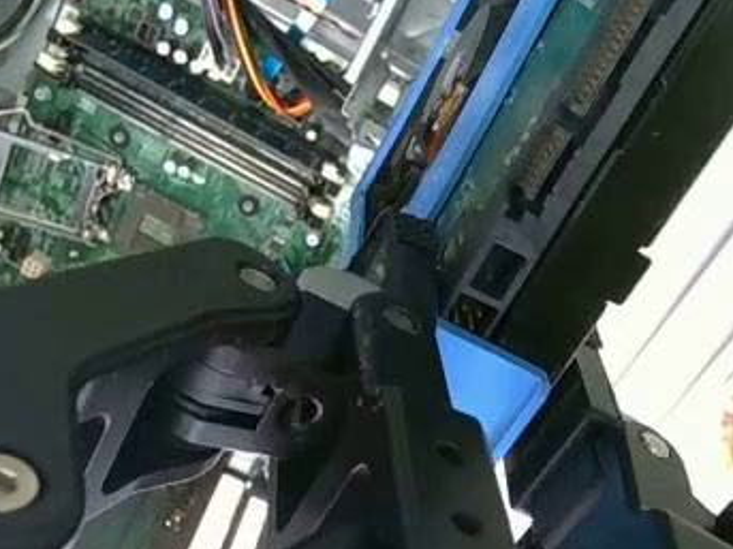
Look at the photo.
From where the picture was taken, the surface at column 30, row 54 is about 0.457 meters away.
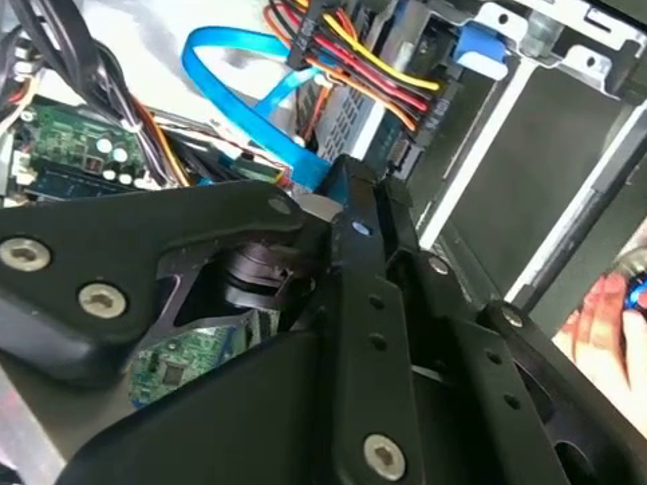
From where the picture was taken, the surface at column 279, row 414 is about 0.071 meters away.
